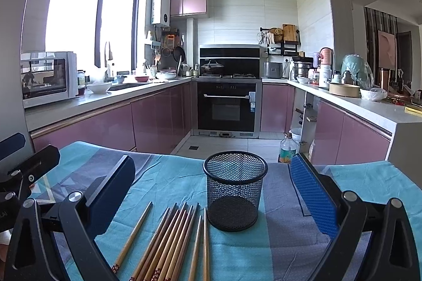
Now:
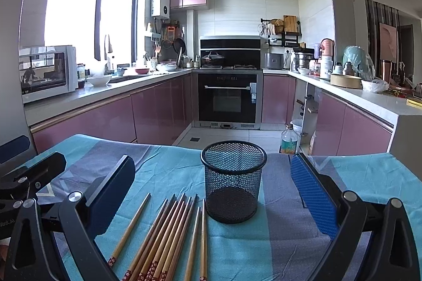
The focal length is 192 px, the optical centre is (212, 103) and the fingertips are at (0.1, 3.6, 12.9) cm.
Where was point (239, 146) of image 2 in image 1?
[240, 157]
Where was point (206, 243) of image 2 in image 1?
[208, 251]
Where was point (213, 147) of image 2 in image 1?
[214, 157]
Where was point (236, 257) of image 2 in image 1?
[238, 264]
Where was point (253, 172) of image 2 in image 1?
[254, 182]
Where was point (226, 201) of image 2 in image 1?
[228, 210]
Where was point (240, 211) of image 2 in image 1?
[241, 220]
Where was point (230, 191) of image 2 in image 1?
[231, 200]
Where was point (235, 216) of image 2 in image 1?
[236, 224]
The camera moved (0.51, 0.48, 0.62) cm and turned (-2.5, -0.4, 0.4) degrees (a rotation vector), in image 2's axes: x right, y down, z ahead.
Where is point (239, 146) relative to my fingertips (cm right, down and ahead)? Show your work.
In image 1: (240, 157)
Lens distortion: small
Corrected for the turn = (240, 157) rotated by (2.5, 0.4, -0.4) degrees = (241, 148)
Parallax in x = 241 − 239 = 2 px, too small to triangulate
Depth by eye ≈ 28.2 cm
Right of the camera ≈ 4.1 cm
Down from the camera ≈ 6.5 cm
Offset = (right, down, depth) − fingertips = (4.1, 6.5, 28.2) − (0.1, 3.6, 12.9) = (4.0, 2.9, 15.3) cm
Would the fingertips close on that exact spot? no
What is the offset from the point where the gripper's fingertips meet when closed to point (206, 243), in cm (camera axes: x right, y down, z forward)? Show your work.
In image 1: (208, 251)
Lens distortion: too large to triangulate
Depth by eye ≈ 19.7 cm
Right of the camera ≈ -0.7 cm
Down from the camera ≈ 17.9 cm
Offset = (right, down, depth) − fingertips = (-0.7, 17.9, 19.7) − (0.1, 3.6, 12.9) = (-0.8, 14.3, 6.8) cm
Would the fingertips close on that exact spot? no
